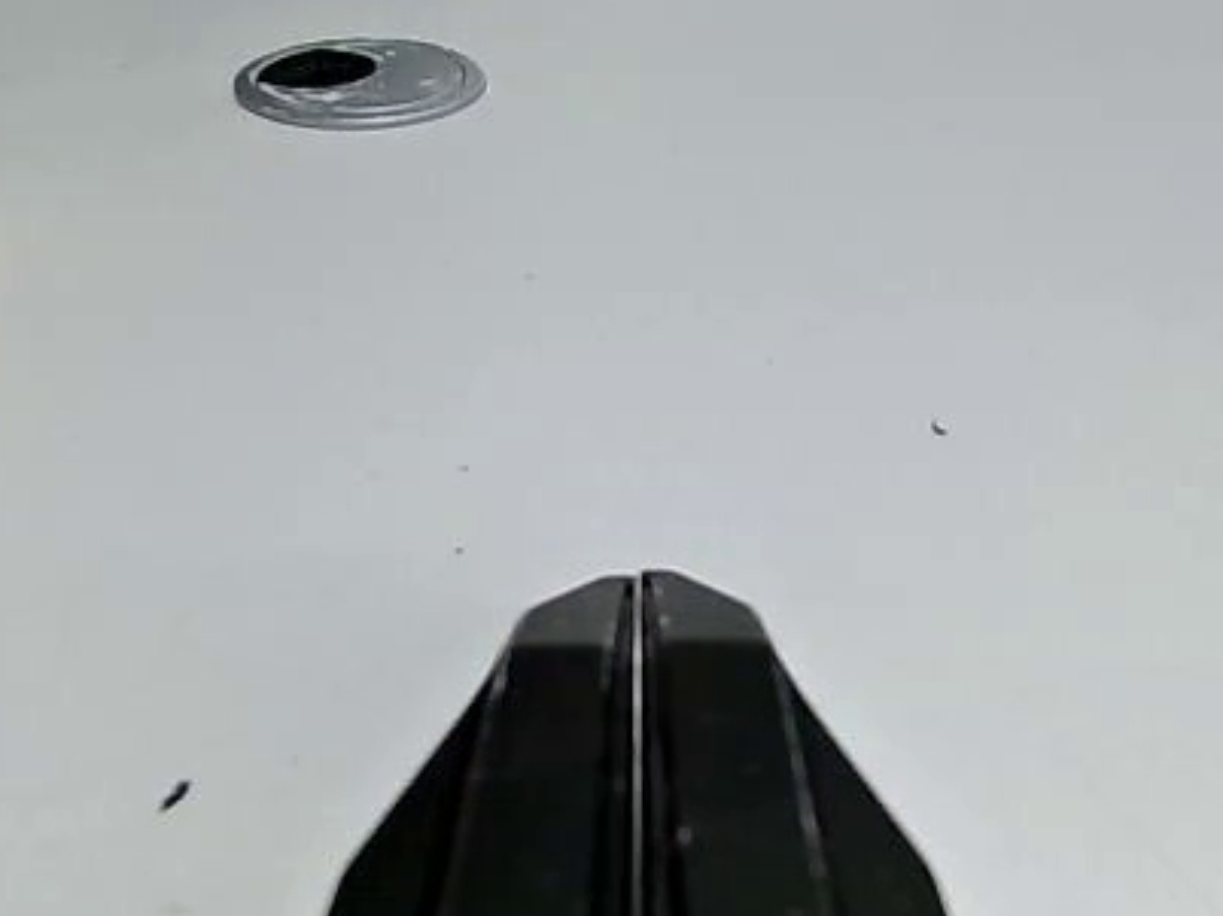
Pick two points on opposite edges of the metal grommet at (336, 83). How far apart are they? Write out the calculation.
Real span ≈ 6.5 cm
Edge pixels: (235, 83), (485, 83)
Span in pixels = 485 − 235 = 250 px
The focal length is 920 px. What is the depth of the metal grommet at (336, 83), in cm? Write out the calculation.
Depth = focal length × real span / span in pixels = 920 × 6.5 / 250 = 23.9 cm
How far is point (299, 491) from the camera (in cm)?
13.8
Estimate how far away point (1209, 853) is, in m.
0.103
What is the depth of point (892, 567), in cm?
13.2
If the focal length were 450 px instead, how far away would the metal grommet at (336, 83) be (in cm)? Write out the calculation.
Depth = focal length × real span / span in pixels = 450 × 6.5 / 250 = 11.7 cm
